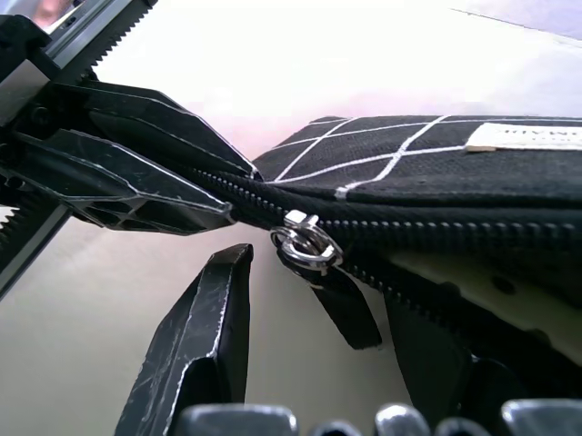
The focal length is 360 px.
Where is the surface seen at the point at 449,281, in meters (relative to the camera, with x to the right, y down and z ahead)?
(0.030, 0.012, 0.065)

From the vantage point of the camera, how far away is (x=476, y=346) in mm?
62

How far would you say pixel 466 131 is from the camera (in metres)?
0.087

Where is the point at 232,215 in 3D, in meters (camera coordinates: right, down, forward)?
(-0.012, -0.001, 0.081)

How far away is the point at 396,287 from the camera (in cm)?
7.0

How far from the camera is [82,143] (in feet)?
0.286

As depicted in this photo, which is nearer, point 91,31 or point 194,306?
point 194,306

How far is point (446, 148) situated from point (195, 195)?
0.190 ft

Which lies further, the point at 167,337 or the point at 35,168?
the point at 35,168

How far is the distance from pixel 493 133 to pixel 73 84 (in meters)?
0.107

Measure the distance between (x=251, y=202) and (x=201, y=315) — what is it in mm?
27

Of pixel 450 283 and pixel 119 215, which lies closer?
pixel 450 283

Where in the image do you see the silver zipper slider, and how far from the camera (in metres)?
[306,243], 0.072 metres

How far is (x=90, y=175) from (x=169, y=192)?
0.072 ft

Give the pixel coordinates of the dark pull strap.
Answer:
[350, 304]

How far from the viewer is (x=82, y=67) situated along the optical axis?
9.7cm

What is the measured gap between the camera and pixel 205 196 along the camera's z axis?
0.252ft

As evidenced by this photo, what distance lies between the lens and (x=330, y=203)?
7.0 cm

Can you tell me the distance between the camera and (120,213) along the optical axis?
0.087 metres
